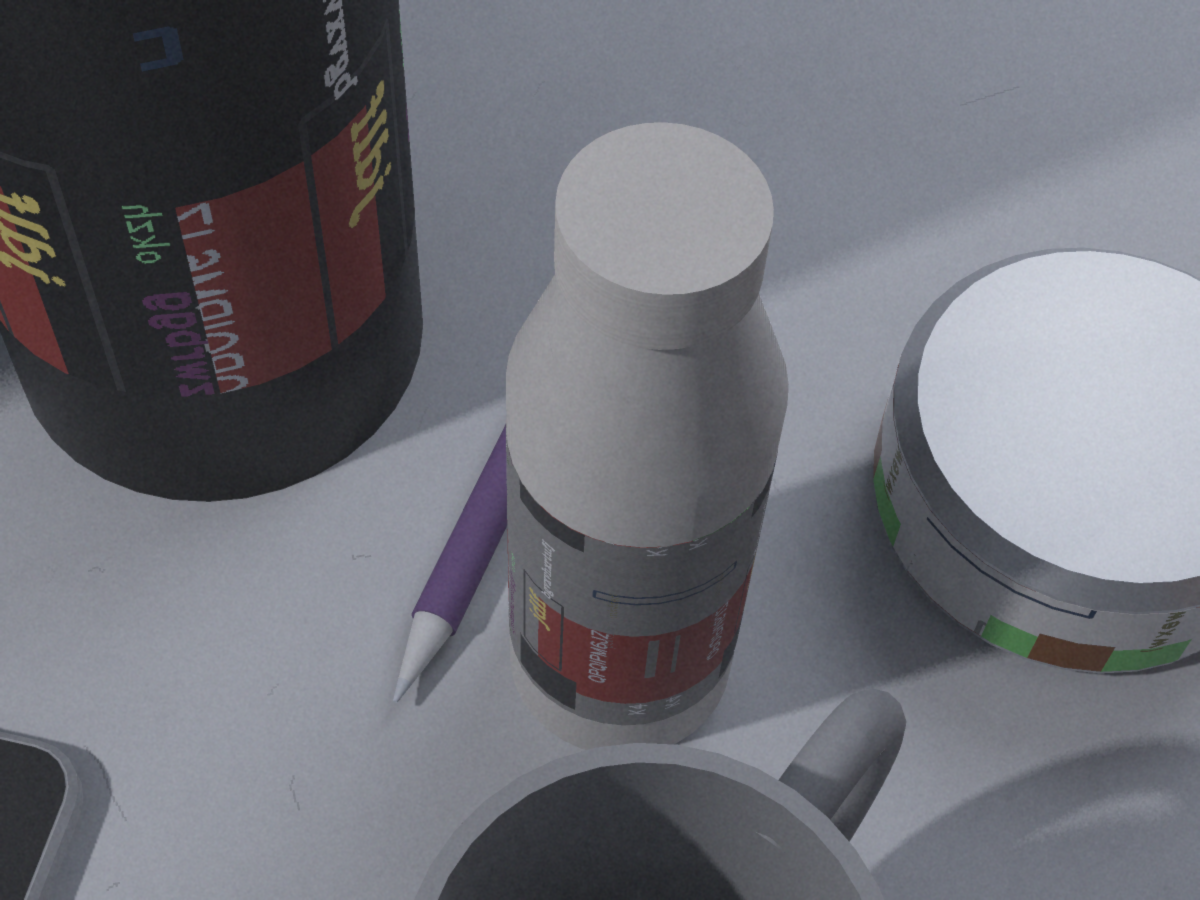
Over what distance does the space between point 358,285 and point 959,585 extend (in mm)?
130

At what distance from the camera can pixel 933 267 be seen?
43.8cm

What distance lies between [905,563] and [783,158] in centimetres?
11.2

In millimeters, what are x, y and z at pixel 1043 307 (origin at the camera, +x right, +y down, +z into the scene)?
(90, -29, 390)

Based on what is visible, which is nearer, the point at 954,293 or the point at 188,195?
the point at 188,195

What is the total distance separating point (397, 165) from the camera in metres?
0.36

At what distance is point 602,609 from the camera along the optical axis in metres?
0.32

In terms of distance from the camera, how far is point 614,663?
0.34 m

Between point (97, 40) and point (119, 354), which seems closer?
point (97, 40)

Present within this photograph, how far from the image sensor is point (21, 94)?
0.30 meters

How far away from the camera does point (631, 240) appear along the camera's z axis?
0.26 meters

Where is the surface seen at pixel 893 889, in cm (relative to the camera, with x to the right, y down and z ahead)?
(5.5, 8.2, 36.2)

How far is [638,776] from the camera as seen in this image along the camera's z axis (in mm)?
280

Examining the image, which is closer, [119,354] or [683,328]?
[683,328]

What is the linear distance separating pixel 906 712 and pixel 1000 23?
0.622 feet

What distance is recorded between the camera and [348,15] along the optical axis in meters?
0.31

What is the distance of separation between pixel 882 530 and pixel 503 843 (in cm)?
14.7
